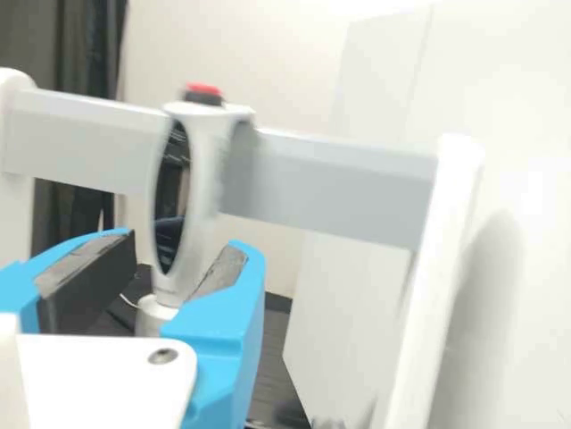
(1) which is deeper pixel <544, 69> or pixel <99, 214>
Solution: pixel <99, 214>
(2) Pixel <497, 29> — depth in millimeters?
Solution: 231
(3) Please verify whether the lens is less than 100mm from pixel <544, 234>. Reply YES or NO.
Solution: NO
(4) Is pixel <193, 201> farther from the camera than pixel <227, 68>, or is it the other way around?
Solution: pixel <227, 68>
(5) Pixel <259, 83>: more than 2000mm from the lens or not? Reply YES or NO.
Solution: NO
